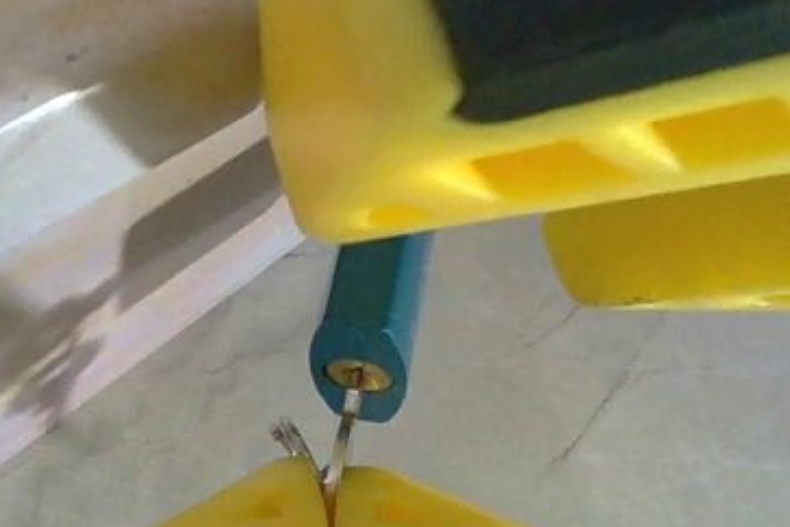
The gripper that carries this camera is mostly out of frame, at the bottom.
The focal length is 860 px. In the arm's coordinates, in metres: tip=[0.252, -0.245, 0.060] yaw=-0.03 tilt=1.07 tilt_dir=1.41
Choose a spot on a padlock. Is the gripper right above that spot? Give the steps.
Padlock: pixel (372, 317)
Spot straight below the gripper: (335, 515)
Error right in the picture ≈ 0.000 m
Error up in the picture ≈ 0.016 m
Picture right, in the arm's axes = (cos(yaw), sin(yaw)) = (cos(-0.03), sin(-0.03)) = (1.000, -0.030)
Picture up, in the arm's axes = (-sin(yaw), cos(yaw)) = (0.030, 1.000)
Move = error right × picture right + error up × picture up = 0.000 × (1.000, -0.030) + 0.016 × (0.030, 1.000) = (0.000, 0.016) m
Goal = tip + move = (0.252, -0.245) + (0.000, 0.016) = (0.252, -0.229) m
Length of the move = √(0.000² + 0.016²) = 0.016 m
Lined up (within 0.02 m)? 0.016 < 0.02, so yes
